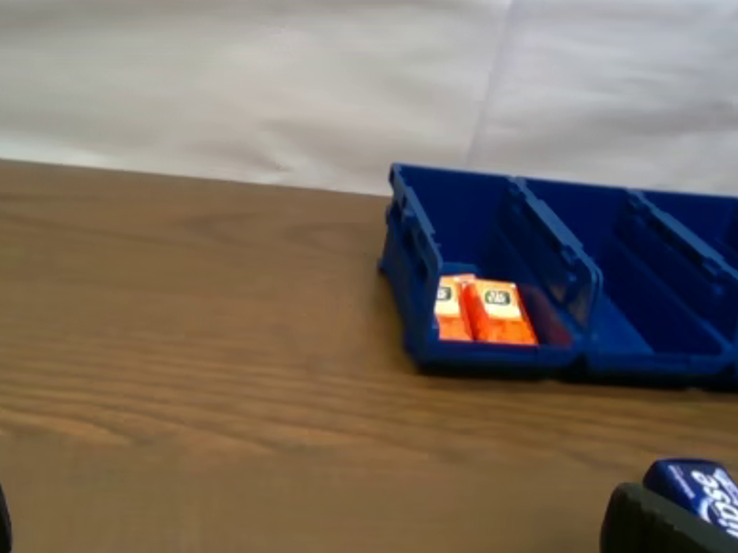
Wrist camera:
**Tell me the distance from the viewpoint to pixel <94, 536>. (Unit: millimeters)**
about 256 millimeters

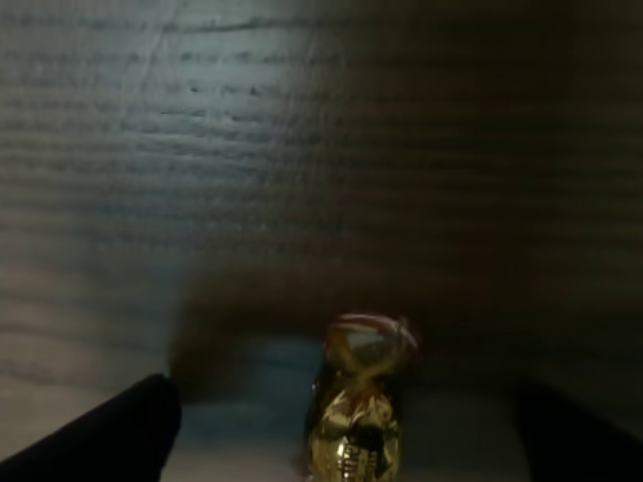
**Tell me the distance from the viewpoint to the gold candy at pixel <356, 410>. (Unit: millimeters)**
about 86 millimeters

